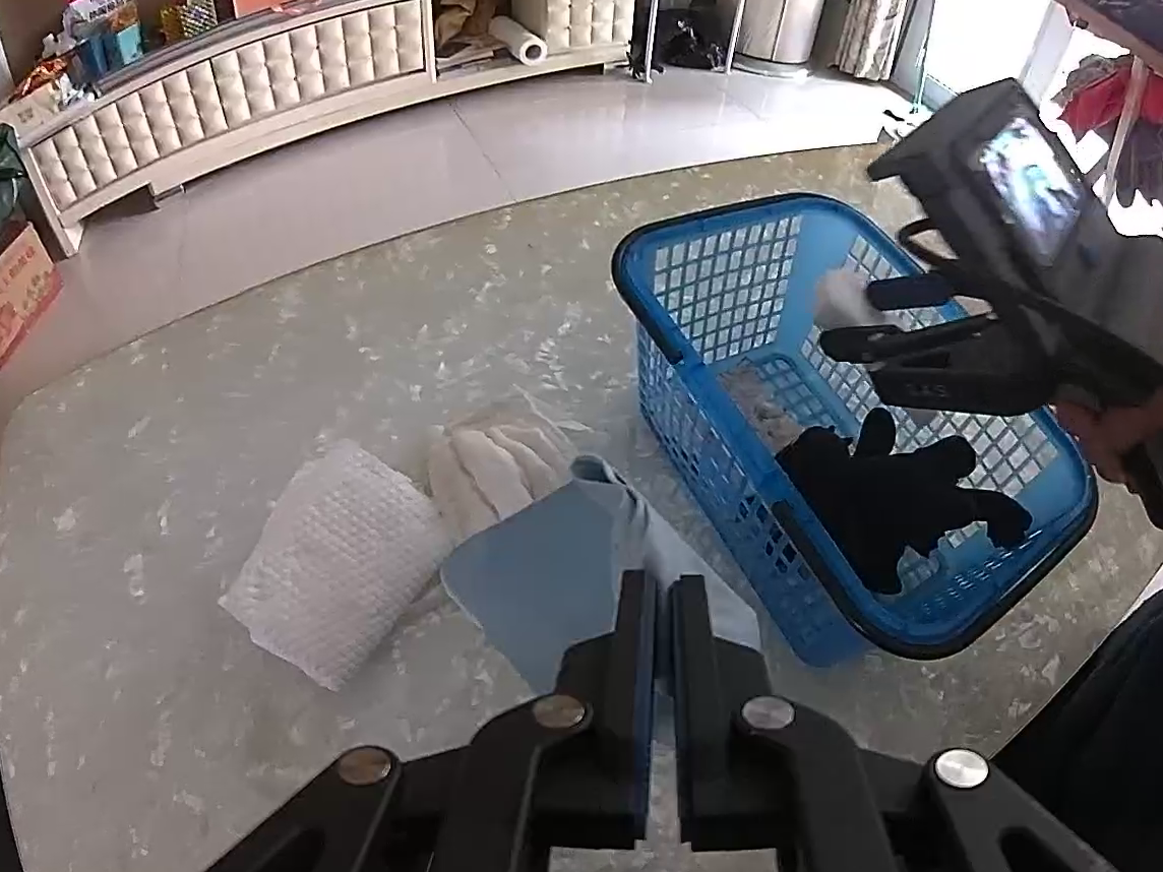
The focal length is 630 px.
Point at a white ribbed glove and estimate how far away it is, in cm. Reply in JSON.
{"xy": [499, 465], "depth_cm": 35.8}
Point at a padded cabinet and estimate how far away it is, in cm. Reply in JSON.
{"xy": [295, 69], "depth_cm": 111.6}
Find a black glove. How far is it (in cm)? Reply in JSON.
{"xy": [906, 496], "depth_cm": 31.5}
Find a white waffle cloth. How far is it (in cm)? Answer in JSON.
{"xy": [337, 557], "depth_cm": 29.8}
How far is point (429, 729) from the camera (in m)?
0.292
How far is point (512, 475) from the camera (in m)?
0.357
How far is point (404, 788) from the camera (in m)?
0.063
